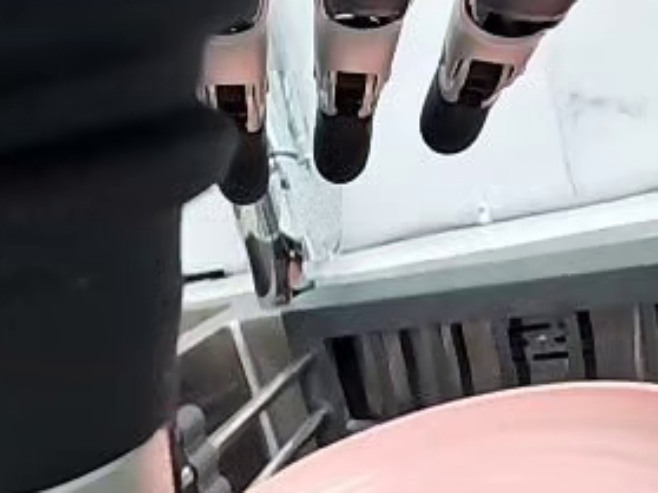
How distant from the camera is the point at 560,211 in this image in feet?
1.562

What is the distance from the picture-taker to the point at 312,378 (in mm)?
411

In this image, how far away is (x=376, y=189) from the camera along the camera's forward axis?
52.8 centimetres

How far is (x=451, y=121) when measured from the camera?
16.0 cm

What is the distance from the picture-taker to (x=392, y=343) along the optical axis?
0.389 m

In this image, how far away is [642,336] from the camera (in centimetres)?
32.9

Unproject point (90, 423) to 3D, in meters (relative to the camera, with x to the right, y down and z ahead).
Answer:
(-0.020, 0.015, 0.056)

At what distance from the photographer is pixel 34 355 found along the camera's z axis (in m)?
0.053

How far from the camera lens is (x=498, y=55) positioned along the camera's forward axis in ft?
0.441

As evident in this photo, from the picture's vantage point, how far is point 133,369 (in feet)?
0.189

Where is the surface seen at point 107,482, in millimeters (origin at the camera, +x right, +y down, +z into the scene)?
(-19, 20, 58)

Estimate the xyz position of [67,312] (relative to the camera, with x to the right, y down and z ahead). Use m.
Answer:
(-0.020, 0.005, 0.053)
